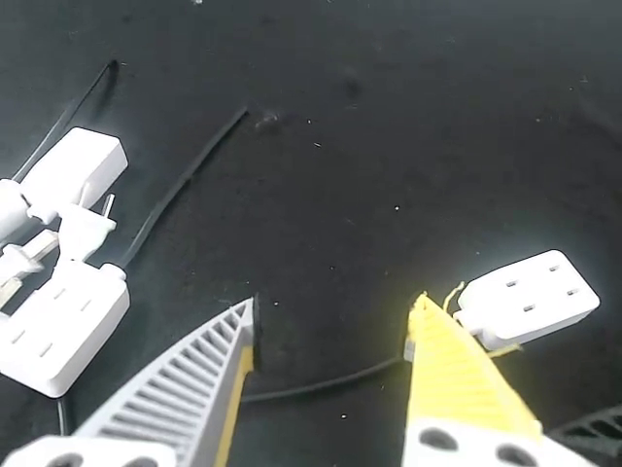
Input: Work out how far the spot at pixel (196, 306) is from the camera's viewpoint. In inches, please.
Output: It's about 7.9 in away.
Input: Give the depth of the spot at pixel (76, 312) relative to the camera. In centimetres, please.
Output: I'd estimate 17.3 cm.
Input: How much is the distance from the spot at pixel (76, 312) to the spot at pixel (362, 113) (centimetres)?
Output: That's roughly 19.4 cm.
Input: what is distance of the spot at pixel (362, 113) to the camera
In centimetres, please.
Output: About 27.7 cm.
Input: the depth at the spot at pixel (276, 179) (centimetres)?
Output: Depth: 24.4 cm.
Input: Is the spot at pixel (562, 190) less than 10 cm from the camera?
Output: Nope.
